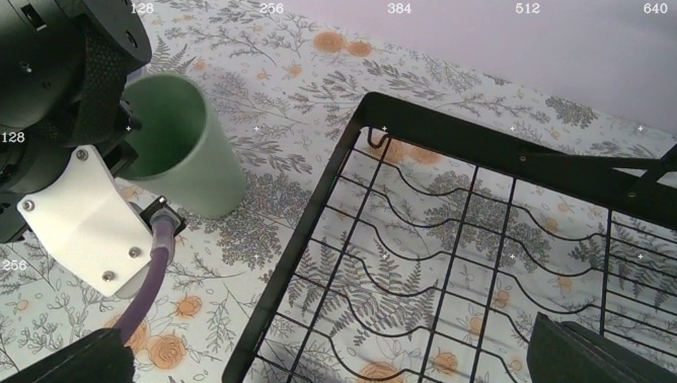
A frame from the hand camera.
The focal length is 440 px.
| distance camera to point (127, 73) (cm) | 15.8 |
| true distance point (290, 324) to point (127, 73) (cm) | 26.1 |
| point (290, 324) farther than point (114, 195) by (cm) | 13.7 |
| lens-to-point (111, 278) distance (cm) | 23.6 |
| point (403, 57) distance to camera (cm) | 54.6 |
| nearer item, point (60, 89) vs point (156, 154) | point (60, 89) |
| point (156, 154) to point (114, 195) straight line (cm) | 13.8 |
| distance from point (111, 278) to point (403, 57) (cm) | 43.1 |
